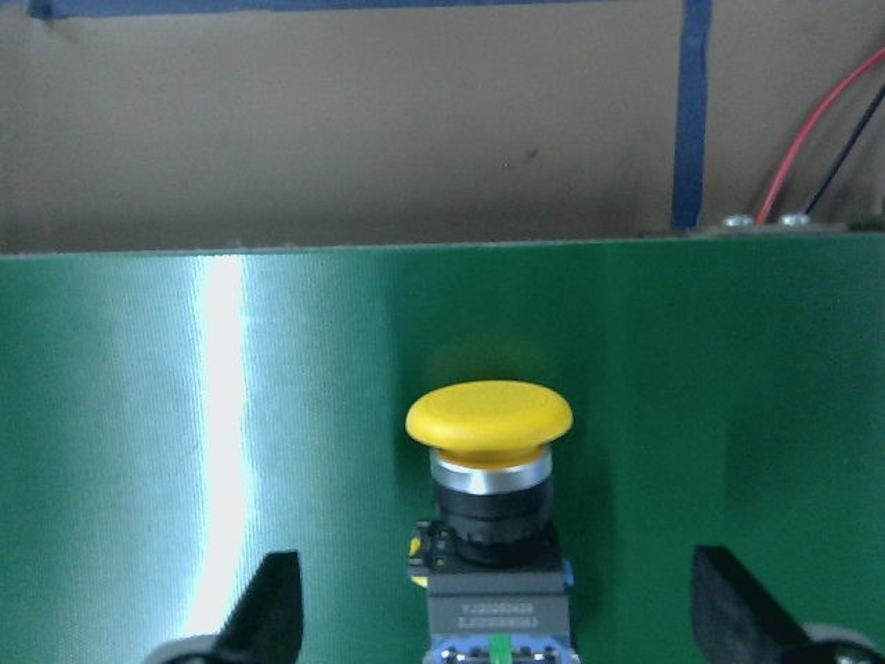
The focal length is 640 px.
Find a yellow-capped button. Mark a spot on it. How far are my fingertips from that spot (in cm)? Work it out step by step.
Where the fingertips would meet: at (492, 563), depth: about 16.0 cm
Yellow-capped button: at (484, 422), depth: about 15.2 cm
Forward = object depth - fingertip depth = 15.2 - 16.0 = -0.8 cm
Right of the fingertips: about -0.2 cm
Down from the fingertips: about -3.6 cm
Distance = sqrt(forward^2 + right^2 + down^2) = sqrt((-0.8)^2 + (-0.2)^2 + (-3.6)^2) = 3.7 cm
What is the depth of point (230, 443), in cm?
18.2
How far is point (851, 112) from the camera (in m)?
0.221
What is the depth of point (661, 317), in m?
0.168
